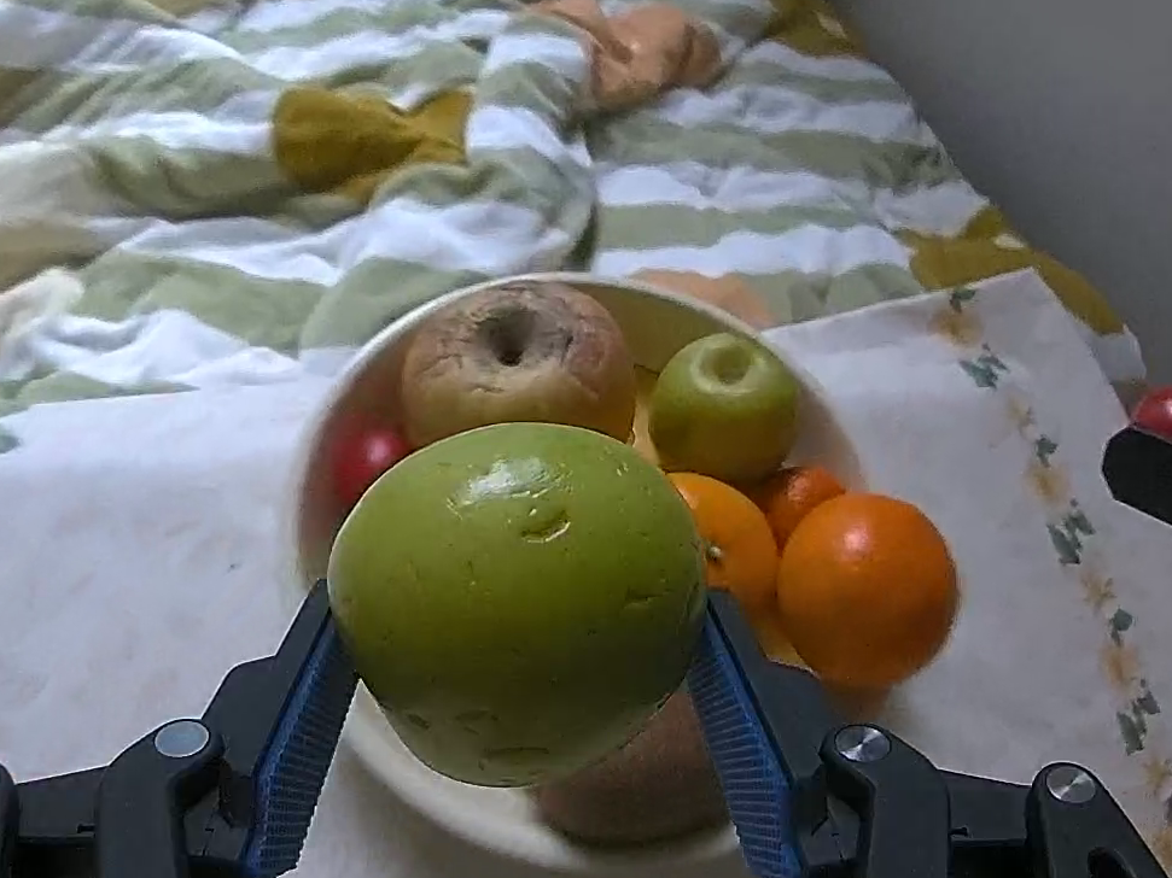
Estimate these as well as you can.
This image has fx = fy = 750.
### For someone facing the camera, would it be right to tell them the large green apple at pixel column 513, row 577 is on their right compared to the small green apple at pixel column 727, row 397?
yes

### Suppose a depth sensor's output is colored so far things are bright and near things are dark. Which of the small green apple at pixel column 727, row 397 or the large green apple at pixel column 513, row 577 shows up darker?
the large green apple

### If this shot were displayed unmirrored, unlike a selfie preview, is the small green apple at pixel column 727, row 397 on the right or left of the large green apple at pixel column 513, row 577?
right

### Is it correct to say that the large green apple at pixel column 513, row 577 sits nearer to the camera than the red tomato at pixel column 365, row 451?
yes

